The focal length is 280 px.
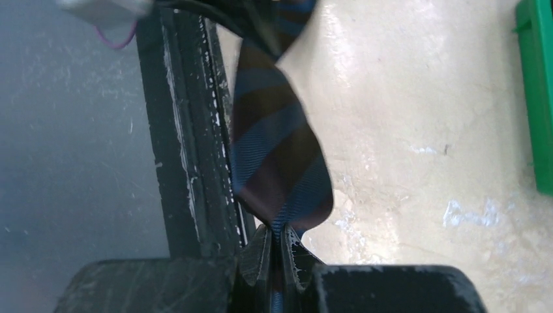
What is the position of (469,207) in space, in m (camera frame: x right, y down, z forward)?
(0.221, 0.056, 0.330)

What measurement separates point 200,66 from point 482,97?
1.203 feet

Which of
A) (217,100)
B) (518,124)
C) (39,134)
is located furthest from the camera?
(39,134)

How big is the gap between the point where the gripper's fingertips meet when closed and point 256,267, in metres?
0.061

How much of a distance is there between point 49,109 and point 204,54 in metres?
0.288

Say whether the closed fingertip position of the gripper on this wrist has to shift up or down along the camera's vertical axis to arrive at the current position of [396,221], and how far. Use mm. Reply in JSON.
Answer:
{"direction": "down", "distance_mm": 40}

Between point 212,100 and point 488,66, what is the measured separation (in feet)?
1.148

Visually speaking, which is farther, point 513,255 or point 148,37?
point 148,37

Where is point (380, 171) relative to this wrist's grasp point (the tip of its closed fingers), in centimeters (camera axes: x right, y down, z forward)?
(12.6, -2.1, 20.7)

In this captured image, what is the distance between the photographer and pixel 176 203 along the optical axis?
41.1cm

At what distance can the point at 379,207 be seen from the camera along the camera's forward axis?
354 mm

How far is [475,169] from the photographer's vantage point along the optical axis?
32.8 centimetres

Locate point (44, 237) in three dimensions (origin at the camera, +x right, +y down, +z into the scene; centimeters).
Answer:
(-39.7, 13.0, 46.7)

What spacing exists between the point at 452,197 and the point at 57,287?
61.0 cm

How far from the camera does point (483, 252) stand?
326 mm

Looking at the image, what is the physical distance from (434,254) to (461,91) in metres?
0.197

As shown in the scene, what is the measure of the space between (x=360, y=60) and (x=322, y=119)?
0.088 metres

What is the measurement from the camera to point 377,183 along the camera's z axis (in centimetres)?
35.4

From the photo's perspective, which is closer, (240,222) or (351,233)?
(351,233)

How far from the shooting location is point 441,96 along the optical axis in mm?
338

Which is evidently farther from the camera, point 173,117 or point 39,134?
point 39,134

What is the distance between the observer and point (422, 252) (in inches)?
13.43

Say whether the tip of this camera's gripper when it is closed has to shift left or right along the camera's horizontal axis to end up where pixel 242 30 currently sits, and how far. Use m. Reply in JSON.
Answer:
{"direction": "left", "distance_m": 0.032}

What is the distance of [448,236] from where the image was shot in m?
0.335

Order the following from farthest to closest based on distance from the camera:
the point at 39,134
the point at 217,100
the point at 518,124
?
the point at 39,134
the point at 217,100
the point at 518,124

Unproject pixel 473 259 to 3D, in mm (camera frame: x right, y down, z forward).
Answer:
(225, 117, 328)

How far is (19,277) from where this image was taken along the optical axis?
47.9cm
